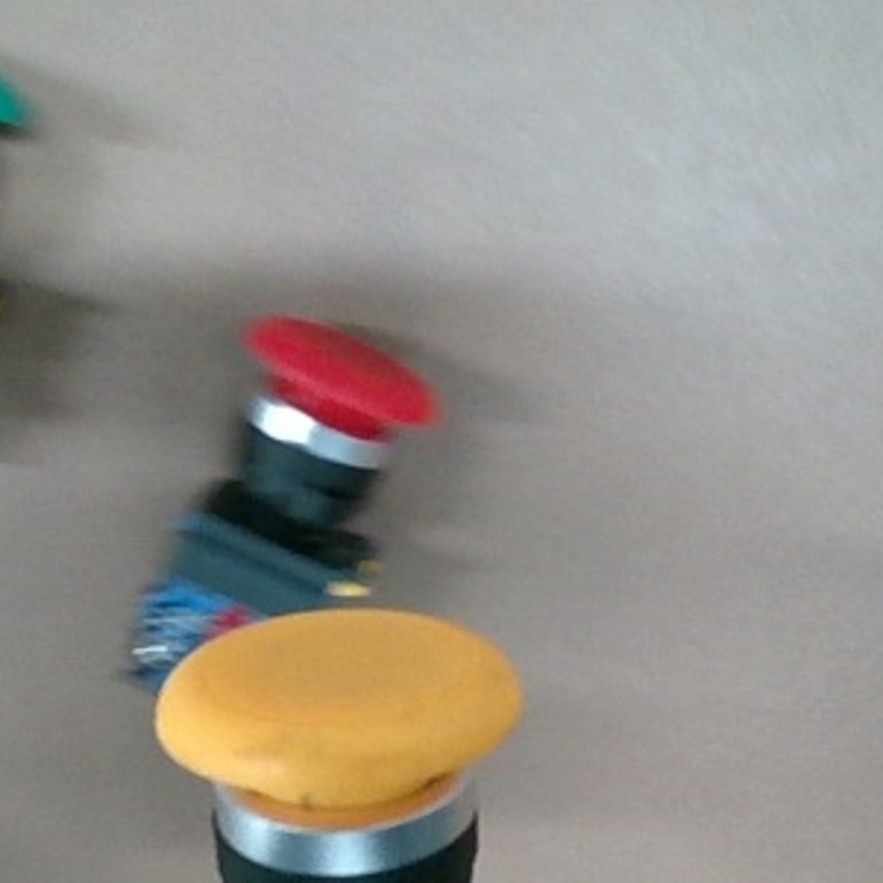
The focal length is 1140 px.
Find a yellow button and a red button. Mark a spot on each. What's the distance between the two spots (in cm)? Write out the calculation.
Yellow button: at (338, 708), depth ~ 11.7 cm
Red button: at (359, 391), depth ~ 21.1 cm
Difference across the image ~ 5.1 cm
Depth difference = 21.1 - 11.7 = 9.4 cm
Straight-line distance = sqrt(difference across the image**2 + depth difference**2) = sqrt(5.1**2 + 9.4**2) = 10.7 cm
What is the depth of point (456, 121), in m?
0.223
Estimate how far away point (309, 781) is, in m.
0.112
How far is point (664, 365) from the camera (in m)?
0.236
